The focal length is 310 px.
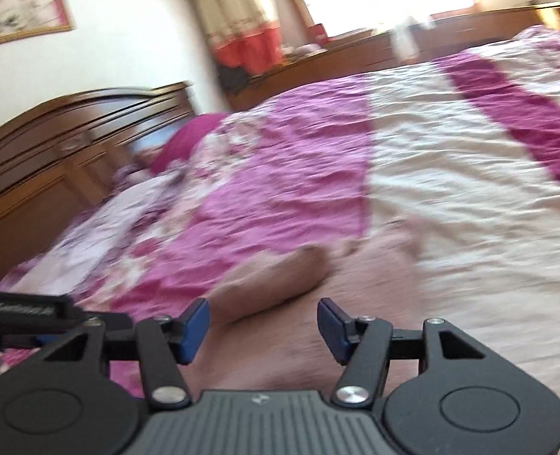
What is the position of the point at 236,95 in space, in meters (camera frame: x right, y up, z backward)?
(-0.355, 1.103, -2.455)

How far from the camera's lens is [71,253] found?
0.67m

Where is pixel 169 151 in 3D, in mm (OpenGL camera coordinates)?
(-448, 310, -1201)

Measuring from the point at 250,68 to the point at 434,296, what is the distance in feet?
8.05

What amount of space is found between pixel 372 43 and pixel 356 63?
0.21 metres

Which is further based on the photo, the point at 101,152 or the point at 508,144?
the point at 101,152

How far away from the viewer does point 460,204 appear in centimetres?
34.7

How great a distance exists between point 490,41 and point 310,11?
164.4 cm

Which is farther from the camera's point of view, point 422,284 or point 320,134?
point 320,134

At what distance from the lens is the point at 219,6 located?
84.70 inches

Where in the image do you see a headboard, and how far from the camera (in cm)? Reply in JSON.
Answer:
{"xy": [25, 155], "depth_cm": 92.8}

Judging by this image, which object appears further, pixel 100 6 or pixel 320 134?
pixel 100 6

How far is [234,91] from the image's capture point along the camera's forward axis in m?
2.42

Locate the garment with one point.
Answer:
(278,273)

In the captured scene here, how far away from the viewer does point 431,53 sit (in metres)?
1.89

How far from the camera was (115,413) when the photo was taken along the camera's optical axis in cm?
4.6

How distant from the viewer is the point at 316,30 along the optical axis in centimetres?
245.3

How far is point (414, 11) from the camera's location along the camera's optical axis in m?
1.77

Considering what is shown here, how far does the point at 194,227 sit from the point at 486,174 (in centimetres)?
57.1
